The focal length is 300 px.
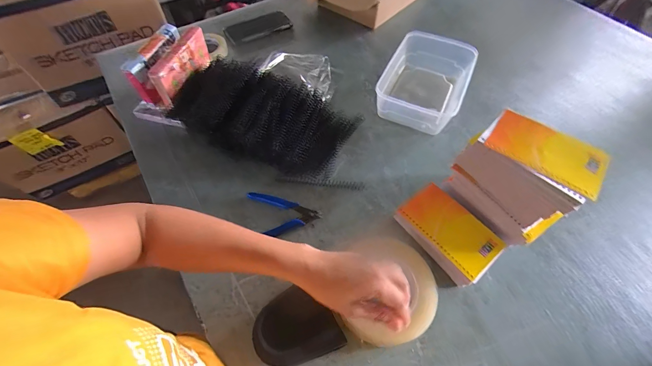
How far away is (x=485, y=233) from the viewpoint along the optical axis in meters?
0.42

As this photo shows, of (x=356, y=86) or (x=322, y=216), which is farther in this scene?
(x=356, y=86)

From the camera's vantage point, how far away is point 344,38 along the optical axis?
0.79 m

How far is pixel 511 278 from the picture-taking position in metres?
0.44

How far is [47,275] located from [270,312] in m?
0.24

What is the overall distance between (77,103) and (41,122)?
0.18 metres

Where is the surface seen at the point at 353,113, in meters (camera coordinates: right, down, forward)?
(0.057, -0.146, 0.618)

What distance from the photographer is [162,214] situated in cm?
33.4

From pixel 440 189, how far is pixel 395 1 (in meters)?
0.62

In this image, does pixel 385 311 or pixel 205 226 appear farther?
pixel 205 226

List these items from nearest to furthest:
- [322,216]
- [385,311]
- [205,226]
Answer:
[385,311] → [205,226] → [322,216]

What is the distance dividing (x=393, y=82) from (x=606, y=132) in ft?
3.17

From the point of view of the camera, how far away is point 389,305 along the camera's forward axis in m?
0.30

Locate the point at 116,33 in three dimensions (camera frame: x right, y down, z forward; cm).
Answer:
(-81.9, -58.5, 114.8)

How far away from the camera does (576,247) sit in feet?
1.54

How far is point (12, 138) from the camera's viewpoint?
1202 mm

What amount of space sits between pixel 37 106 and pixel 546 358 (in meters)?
1.89

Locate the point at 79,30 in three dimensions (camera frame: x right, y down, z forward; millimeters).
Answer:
(-915, -567, 1089)

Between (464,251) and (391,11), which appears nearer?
(464,251)

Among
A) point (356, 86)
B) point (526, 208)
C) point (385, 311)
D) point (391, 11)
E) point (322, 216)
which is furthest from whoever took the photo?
point (391, 11)

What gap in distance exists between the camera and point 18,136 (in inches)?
48.08

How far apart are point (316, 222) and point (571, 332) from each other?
38.8 centimetres

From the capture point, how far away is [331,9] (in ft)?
2.59
